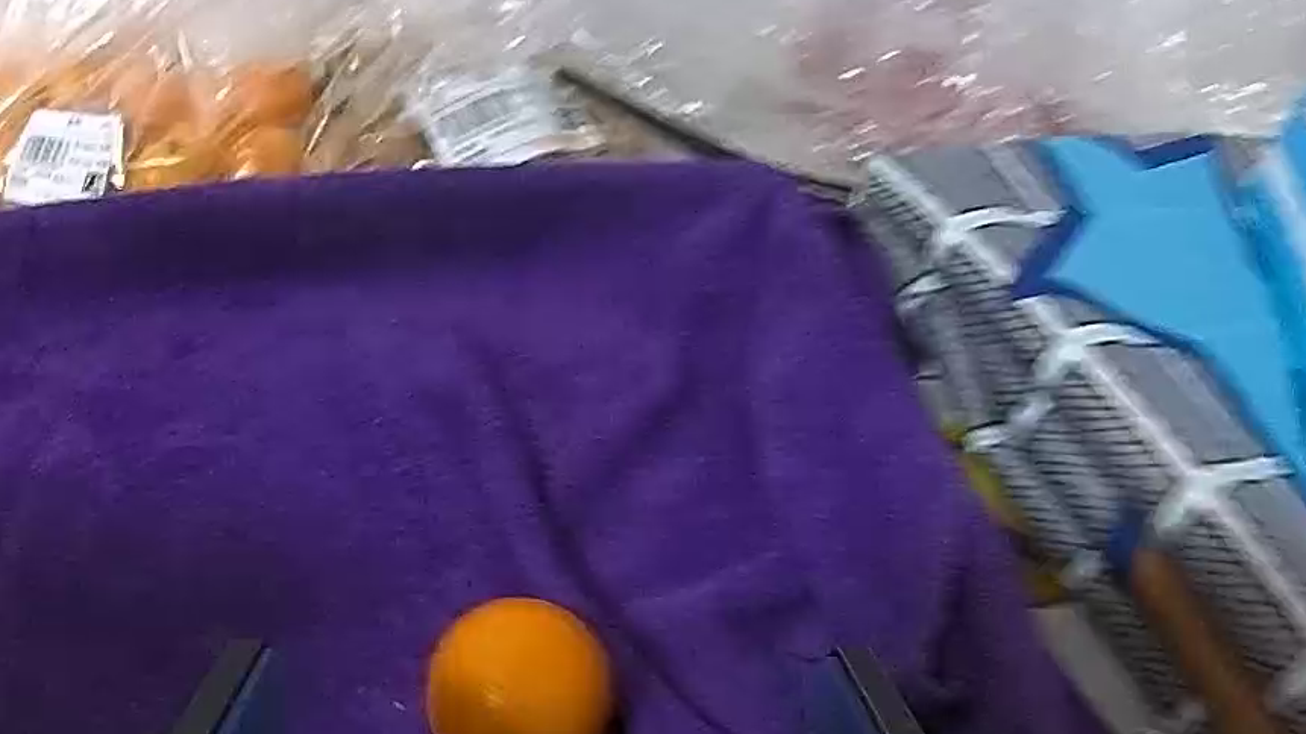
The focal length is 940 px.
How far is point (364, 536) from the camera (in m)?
0.201
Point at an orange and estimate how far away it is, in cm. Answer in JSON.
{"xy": [514, 675], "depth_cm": 14.9}
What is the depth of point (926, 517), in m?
0.163
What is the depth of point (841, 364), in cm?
19.9
